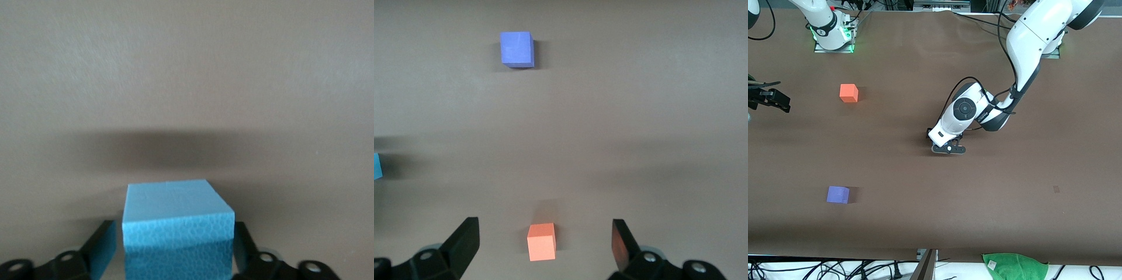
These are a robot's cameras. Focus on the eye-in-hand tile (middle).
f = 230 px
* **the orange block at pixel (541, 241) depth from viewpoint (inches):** 21.0
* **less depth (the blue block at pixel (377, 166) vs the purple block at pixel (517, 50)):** purple block
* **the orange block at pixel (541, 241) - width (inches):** 2.8
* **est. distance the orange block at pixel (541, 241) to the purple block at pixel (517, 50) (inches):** 17.0
